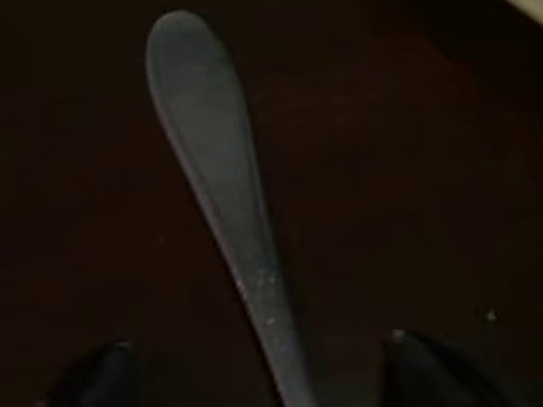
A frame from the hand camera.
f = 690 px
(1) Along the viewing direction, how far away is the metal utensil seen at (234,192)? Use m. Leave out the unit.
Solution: 0.121
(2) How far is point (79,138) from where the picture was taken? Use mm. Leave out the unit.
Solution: 126
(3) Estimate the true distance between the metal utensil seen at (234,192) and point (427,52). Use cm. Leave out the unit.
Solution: 4.7
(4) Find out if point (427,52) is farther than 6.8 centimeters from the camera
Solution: yes
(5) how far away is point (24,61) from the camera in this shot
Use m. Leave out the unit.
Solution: 0.135
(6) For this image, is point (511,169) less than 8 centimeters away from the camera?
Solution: no
